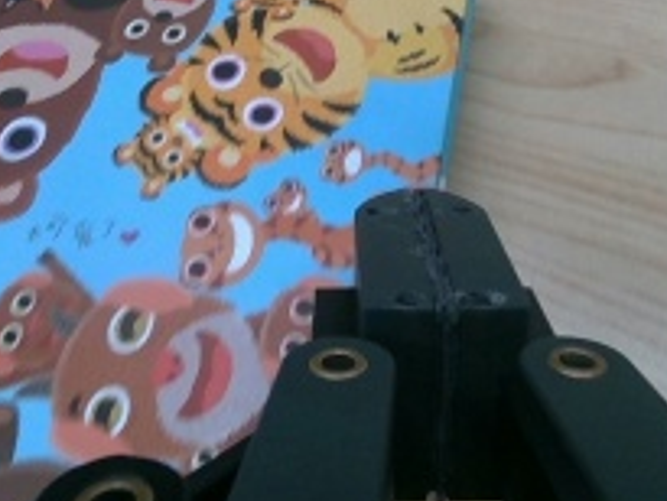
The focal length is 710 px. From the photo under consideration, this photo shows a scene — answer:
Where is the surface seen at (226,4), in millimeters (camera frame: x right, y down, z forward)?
(-25, -57, 160)

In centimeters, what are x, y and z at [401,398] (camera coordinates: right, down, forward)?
(0.7, 1.6, 7.7)

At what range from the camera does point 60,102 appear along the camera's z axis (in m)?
0.156

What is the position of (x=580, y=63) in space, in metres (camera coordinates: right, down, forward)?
(0.057, -0.043, 0.159)

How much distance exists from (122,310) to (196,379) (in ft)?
0.068

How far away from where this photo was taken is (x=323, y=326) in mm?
82

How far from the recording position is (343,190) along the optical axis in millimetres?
132

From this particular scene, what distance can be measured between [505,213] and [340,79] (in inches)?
1.73

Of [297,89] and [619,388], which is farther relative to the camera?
[297,89]

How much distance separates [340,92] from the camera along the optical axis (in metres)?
0.142

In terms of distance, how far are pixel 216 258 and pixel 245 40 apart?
0.053 metres

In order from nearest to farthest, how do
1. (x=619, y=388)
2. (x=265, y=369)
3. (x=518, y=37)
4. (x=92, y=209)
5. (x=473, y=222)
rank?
(x=619, y=388) < (x=473, y=222) < (x=265, y=369) < (x=92, y=209) < (x=518, y=37)

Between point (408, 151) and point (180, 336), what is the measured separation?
52mm

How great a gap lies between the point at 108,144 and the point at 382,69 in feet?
0.193

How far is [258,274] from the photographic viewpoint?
127 millimetres

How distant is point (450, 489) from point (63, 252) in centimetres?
9.1

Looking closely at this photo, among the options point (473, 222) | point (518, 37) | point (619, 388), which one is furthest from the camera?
point (518, 37)

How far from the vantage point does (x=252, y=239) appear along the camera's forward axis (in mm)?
131

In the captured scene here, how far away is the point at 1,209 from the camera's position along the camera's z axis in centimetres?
14.6

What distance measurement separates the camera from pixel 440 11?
14.7 centimetres

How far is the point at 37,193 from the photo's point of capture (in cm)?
14.6

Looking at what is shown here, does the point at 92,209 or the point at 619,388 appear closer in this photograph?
the point at 619,388

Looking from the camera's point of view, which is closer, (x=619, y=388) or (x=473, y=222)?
(x=619, y=388)
